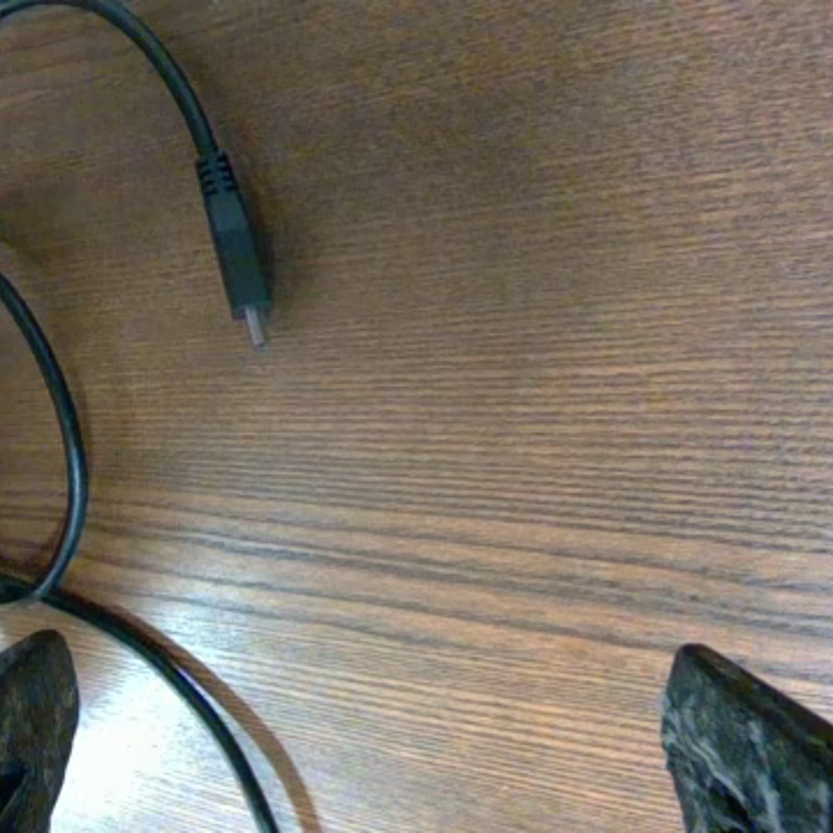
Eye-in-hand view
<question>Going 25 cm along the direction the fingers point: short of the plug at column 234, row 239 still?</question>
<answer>nope</answer>
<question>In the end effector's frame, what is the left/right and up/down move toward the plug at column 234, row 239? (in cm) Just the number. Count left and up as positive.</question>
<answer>[3.8, 3.1]</answer>
